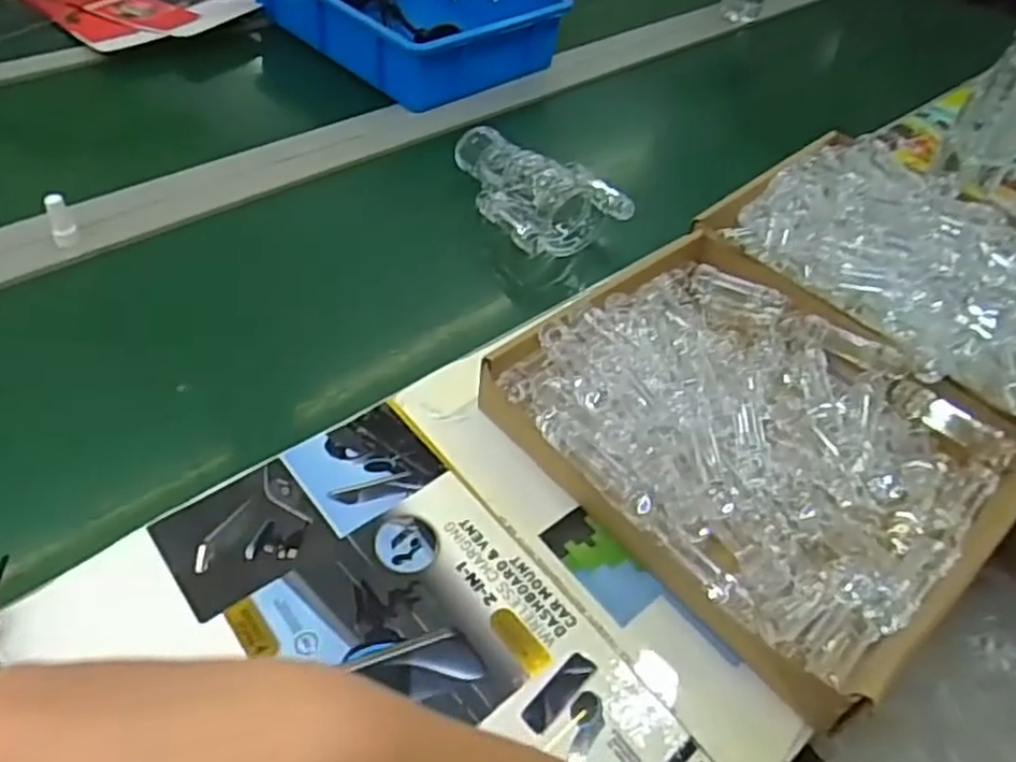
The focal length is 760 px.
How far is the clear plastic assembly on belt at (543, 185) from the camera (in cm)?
78.1
